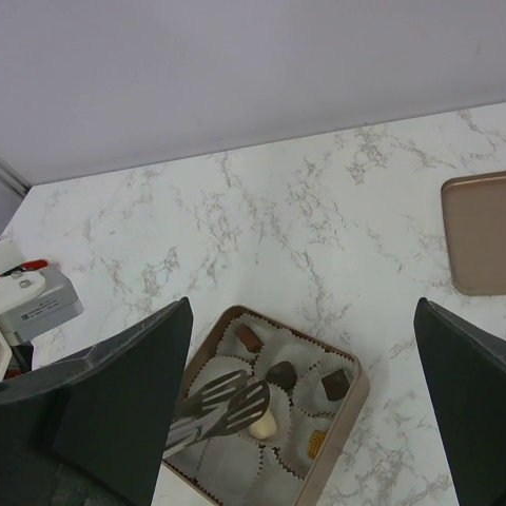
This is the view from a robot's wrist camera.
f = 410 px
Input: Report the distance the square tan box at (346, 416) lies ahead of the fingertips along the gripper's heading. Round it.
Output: 0.06 metres.
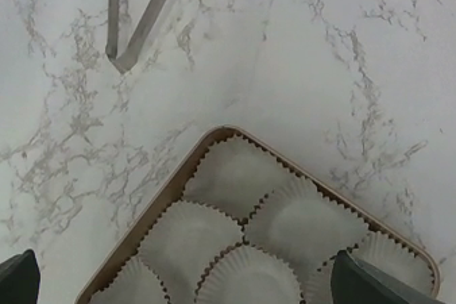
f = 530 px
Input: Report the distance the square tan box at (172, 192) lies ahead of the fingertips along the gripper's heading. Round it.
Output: 0.18 metres.
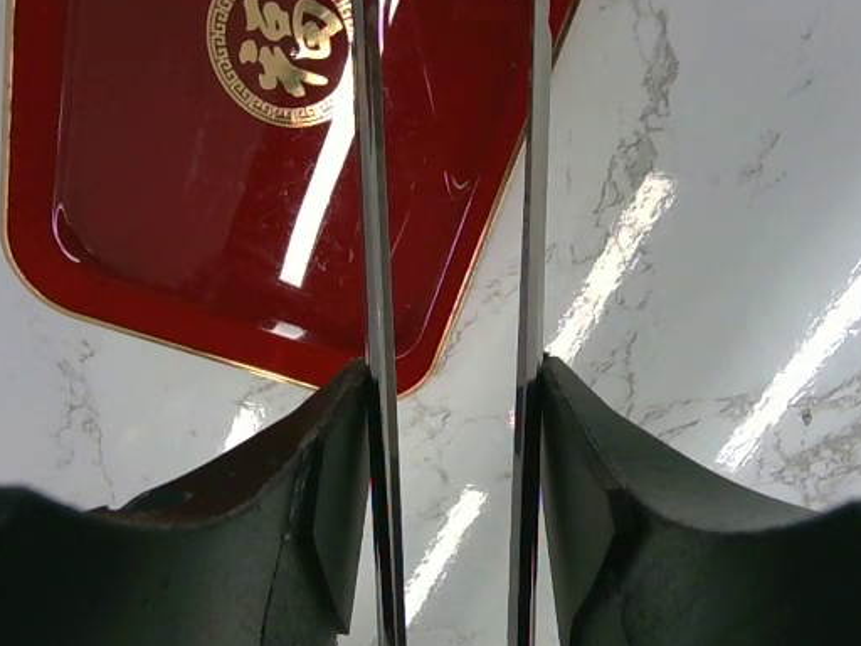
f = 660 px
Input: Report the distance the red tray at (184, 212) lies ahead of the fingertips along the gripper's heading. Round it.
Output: 0.10 metres.
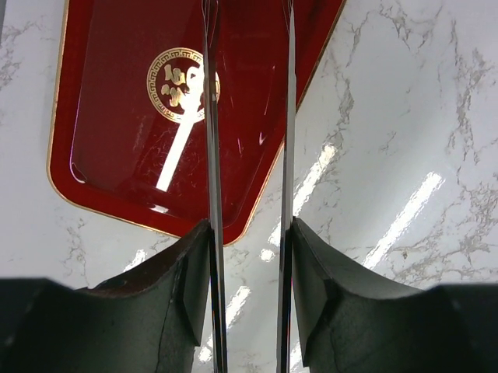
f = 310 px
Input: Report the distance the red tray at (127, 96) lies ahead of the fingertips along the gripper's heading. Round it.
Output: 0.12 metres.
